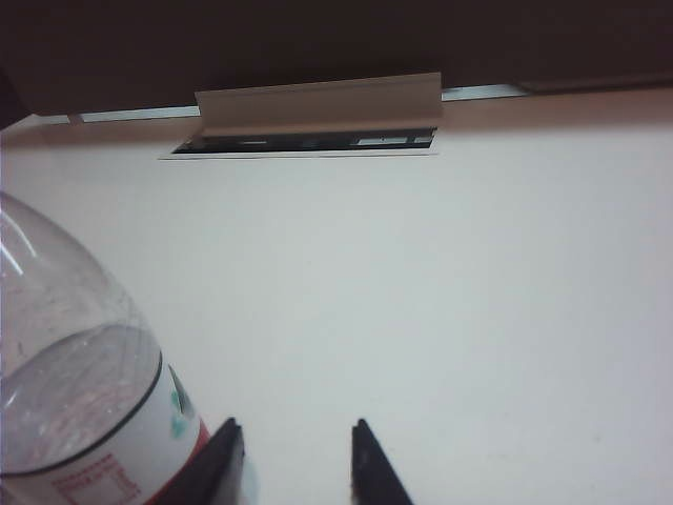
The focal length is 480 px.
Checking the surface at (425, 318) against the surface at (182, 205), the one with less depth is the surface at (425, 318).
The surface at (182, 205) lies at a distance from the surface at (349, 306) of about 11.8 inches.
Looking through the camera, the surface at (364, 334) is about 13.6 inches away.
